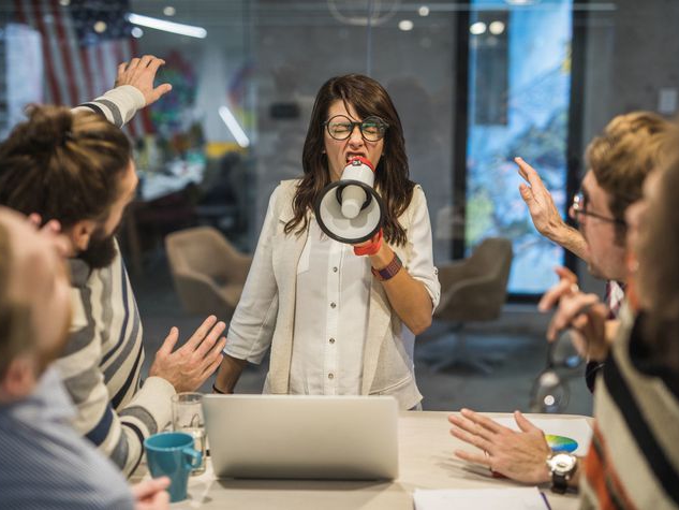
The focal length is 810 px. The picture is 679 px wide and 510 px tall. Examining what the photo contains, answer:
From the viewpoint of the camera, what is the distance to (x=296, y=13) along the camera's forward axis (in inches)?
182

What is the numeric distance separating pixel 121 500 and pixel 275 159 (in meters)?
3.70

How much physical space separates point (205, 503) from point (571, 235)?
1.38 m

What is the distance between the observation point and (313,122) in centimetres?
243

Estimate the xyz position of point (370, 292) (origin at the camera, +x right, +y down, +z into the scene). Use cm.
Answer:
(9, 11, 233)

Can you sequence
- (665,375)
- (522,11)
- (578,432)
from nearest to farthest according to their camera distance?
(665,375) < (578,432) < (522,11)

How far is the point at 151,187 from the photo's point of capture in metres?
4.87

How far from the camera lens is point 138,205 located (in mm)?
4892

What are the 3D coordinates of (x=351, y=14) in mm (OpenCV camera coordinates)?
(67, -1363, 4566)

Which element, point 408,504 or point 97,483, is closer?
point 97,483

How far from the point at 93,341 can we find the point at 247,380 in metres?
3.25

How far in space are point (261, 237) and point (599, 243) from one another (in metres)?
1.19

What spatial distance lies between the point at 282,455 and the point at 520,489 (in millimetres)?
504

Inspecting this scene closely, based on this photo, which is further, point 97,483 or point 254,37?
point 254,37

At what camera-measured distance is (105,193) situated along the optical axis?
152cm

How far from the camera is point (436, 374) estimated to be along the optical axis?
16.0 feet

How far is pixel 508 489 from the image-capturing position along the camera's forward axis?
66.4 inches

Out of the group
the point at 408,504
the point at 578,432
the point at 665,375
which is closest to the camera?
the point at 665,375

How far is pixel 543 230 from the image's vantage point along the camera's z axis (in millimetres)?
2478

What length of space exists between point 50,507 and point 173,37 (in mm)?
4005

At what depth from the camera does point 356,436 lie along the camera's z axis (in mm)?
1651

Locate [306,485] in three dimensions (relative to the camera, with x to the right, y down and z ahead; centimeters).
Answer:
(-7, 49, 171)

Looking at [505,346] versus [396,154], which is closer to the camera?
[396,154]
